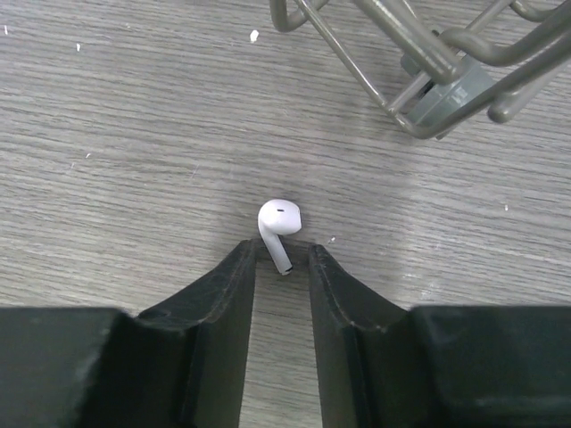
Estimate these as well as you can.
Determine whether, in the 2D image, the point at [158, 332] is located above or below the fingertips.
below
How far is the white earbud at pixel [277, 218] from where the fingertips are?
1.8 centimetres
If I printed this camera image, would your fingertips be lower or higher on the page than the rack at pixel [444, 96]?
lower
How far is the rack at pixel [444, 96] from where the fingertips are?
8.6 centimetres
